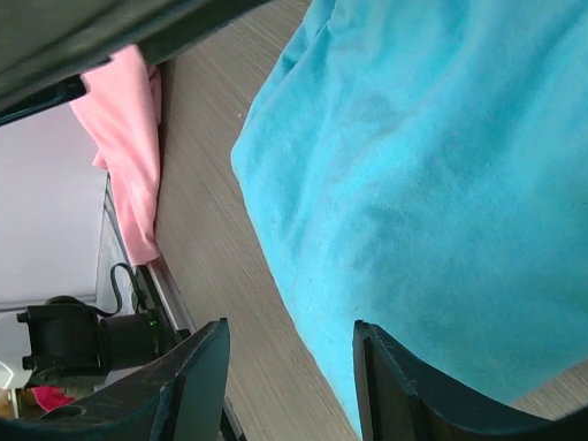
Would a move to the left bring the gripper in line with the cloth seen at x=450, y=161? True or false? False.
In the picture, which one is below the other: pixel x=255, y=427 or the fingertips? Pixel x=255, y=427.
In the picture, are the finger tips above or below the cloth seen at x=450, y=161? Below.
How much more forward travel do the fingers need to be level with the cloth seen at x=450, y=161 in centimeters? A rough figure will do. 5
